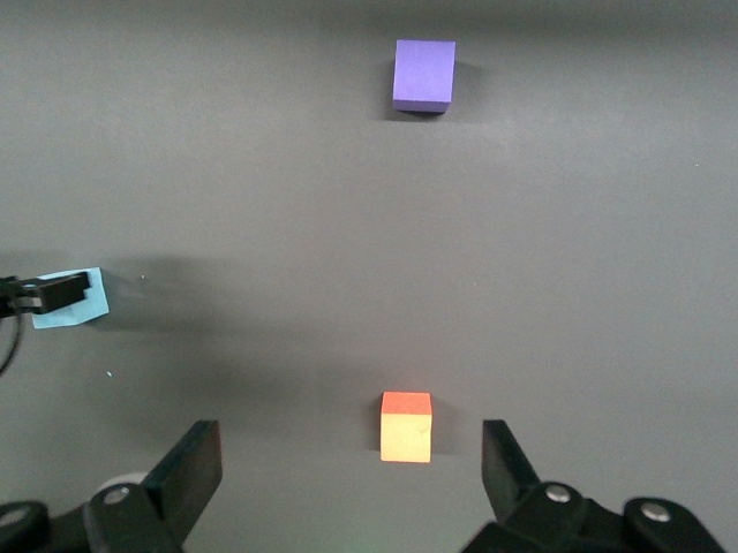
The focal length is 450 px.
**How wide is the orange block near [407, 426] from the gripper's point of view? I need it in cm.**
I'd say 6.1 cm.

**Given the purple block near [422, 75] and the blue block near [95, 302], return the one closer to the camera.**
The purple block, I think.

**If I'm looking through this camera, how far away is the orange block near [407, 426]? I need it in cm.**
That's 52.8 cm.

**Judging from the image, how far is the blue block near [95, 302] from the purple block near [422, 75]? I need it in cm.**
The distance is about 49.1 cm.

